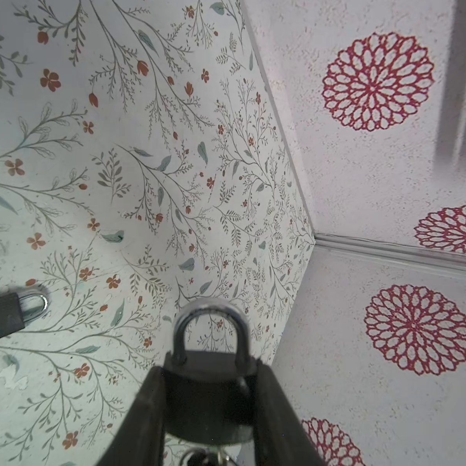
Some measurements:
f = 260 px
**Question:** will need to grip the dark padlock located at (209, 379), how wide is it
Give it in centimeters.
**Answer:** 3.1 cm

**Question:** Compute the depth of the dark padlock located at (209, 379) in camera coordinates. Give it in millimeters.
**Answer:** 84 mm

